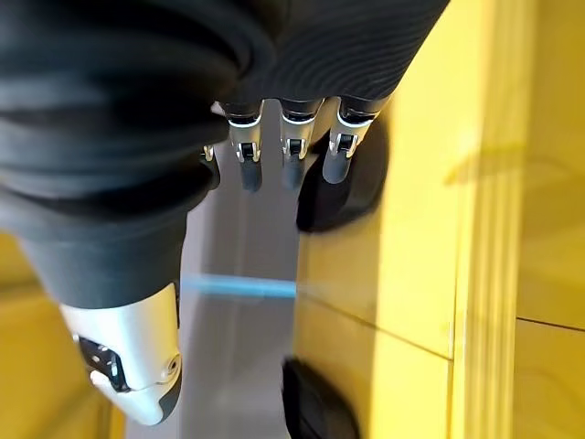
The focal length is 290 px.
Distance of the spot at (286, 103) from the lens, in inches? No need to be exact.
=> approx. 6 in
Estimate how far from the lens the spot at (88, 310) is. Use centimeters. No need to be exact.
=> approx. 8 cm
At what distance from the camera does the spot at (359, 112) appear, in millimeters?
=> approx. 136 mm
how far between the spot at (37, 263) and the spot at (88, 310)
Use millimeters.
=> approx. 17 mm
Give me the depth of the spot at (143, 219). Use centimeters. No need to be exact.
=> approx. 6 cm
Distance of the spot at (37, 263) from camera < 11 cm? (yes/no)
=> yes
